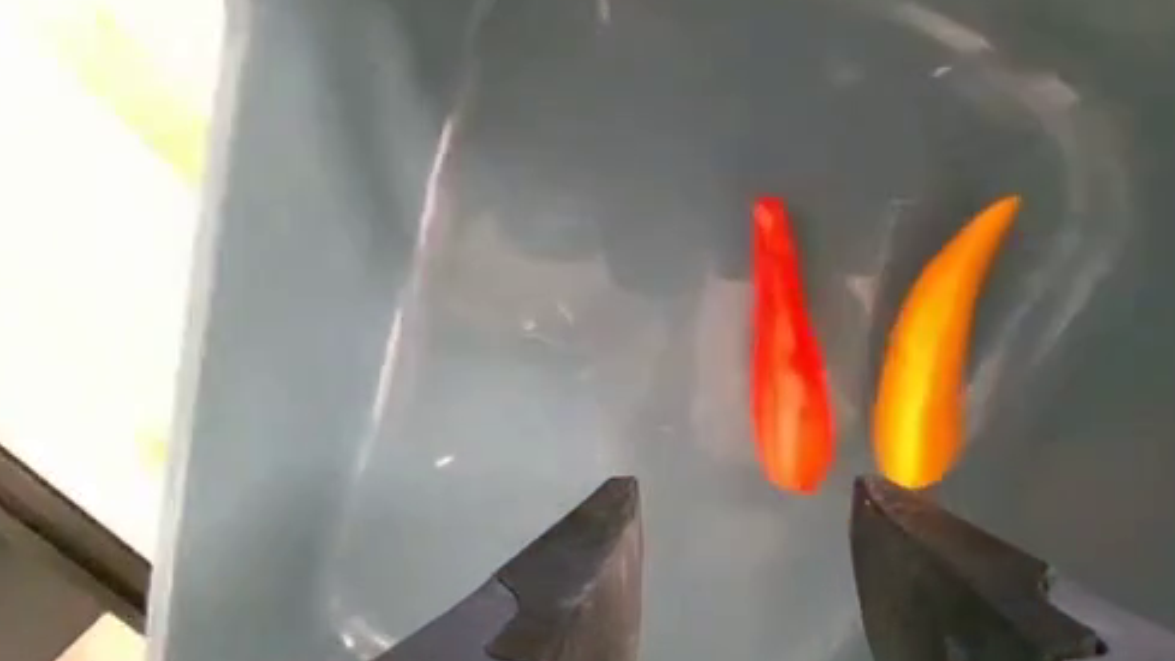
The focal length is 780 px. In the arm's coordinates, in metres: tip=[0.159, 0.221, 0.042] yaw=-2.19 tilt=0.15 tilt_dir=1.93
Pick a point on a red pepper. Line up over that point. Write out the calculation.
Red pepper: pixel (786, 373)
Going straight down, the gripper lands at: (760, 383)
Error right in the image: about 0.005 m
Error up in the image: about 0.002 m
Image right, in the arm's axes = (cos(yaw), sin(yaw)) = (cos(-2.19), sin(-2.19)) = (-0.580, -0.814)
Image up, in the arm's axes = (-sin(yaw), cos(yaw)) = (0.814, -0.580)
Move = error right * image right + error up * image up = 0.005 * (-0.580, -0.814) + 0.002 * (0.814, -0.580) = (-0.001, -0.005) m
Goal = tip + move = (0.159, 0.221) + (-0.001, -0.005) = (0.158, 0.216) m
Distance to move = sqrt((-0.001)^2 + (-0.005)^2) = 0.005 m
Lined up before moving (within 0.02 m)? 0.005 < 0.02, so yes
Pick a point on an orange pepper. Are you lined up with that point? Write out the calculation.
Orange pepper: pixel (933, 354)
Going straight down, the gripper lands at: (760, 383)
Error right in the image: about 0.030 m
Error up in the image: about 0.006 m
Image right, in the arm's axes = (cos(yaw), sin(yaw)) = (cos(-2.19), sin(-2.19)) = (-0.580, -0.814)
Image up, in the arm's axes = (-sin(yaw), cos(yaw)) = (0.814, -0.580)
Move = error right * image right + error up * image up = 0.030 * (-0.580, -0.814) + 0.006 * (0.814, -0.580) = (-0.013, -0.028) m
Goal = tip + move = (0.159, 0.221) + (-0.013, -0.028) = (0.146, 0.193) m
Distance to move = sqrt((-0.013)^2 + (-0.028)^2) = 0.031 m
Lined up (within 0.02 m)? 0.031 >= 0.02, so no
